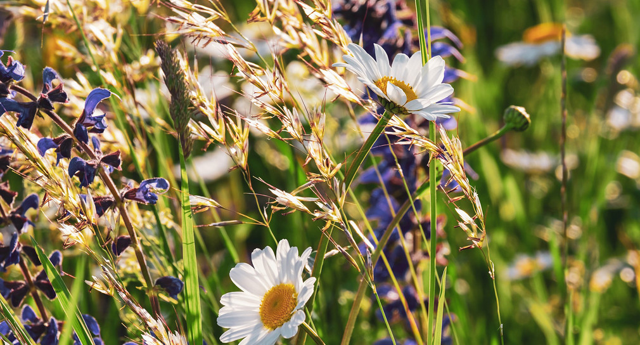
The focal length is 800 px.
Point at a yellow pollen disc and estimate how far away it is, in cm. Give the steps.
Pixel: (277, 305)
Edge pixels: (265, 326), (291, 284)
Size in pixels = sqrt((291 - 265)^2 + (326 - 284)^2) = 49 px
Physical size ≈ 1.6 cm
Distance from the camera = focal length * physical size / size in pixels = 800 * 1.6 / 49 = 26.1 cm
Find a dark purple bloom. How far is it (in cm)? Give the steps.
Pixel: (89, 117)
Edge pixels: (82, 141), (101, 88)
Size in pixels = sqrt((101 - 82)^2 + (141 - 88)^2) = 56 px
Physical size ≈ 2.0 cm
Distance from the camera = focal length * physical size / size in pixels = 800 * 2.0 / 56 = 28.6 cm
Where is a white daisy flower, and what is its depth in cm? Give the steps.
Pixel: (402, 81)
Edge pixels: (342, 56), (459, 108)
Size in pixels = sqrt((459 - 342)^2 + (108 - 56)^2) = 128 px
Physical size ≈ 4.4 cm
Distance from the camera = focal length * physical size / size in pixels = 800 * 4.4 / 128 = 27.5 cm
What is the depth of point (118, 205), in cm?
27.6
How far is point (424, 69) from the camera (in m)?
0.28
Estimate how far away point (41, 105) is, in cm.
26.6
